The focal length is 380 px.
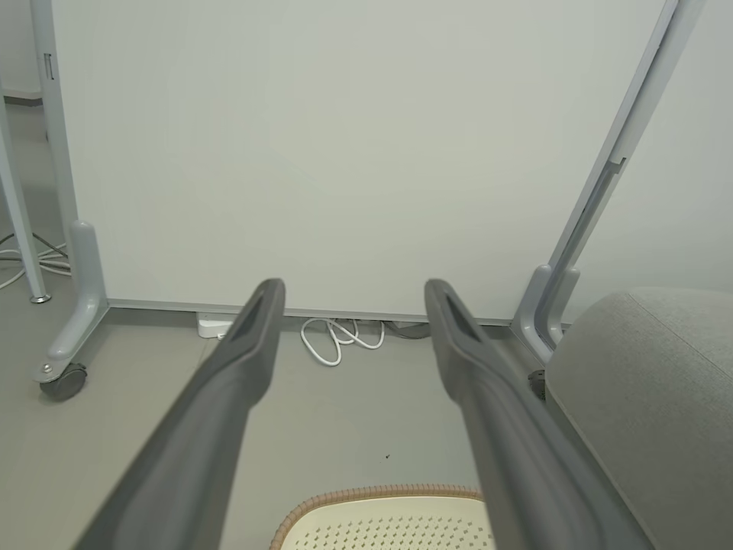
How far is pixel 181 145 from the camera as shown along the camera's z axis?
608 mm

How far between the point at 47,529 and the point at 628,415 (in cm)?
78.6

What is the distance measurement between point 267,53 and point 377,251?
405 mm

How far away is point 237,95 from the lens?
582 mm

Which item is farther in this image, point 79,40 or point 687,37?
point 687,37

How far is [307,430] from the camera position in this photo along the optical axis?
658mm

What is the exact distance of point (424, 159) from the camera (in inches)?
26.98

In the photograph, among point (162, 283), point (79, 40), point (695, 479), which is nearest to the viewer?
point (695, 479)

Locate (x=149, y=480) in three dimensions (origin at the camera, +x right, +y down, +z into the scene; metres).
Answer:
(-0.033, 0.031, 0.056)

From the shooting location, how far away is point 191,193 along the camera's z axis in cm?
65.3

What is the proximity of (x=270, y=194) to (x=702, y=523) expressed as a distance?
75.1 centimetres

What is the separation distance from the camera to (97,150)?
1.944 ft

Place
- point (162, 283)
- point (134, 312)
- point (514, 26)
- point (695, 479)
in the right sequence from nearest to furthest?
point (695, 479), point (514, 26), point (162, 283), point (134, 312)

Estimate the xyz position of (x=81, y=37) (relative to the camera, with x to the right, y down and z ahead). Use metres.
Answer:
(-0.414, -0.345, 0.508)

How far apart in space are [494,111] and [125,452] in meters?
0.828

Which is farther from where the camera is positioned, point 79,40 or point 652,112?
point 652,112

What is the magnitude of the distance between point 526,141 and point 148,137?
2.203ft

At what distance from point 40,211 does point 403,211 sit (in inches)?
47.67

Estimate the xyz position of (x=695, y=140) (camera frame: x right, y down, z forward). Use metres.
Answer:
(0.687, -0.281, 0.743)

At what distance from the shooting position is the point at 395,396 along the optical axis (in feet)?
2.499

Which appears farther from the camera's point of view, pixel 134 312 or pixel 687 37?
pixel 134 312

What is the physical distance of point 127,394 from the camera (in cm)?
64.7

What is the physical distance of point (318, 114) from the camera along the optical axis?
61.6cm
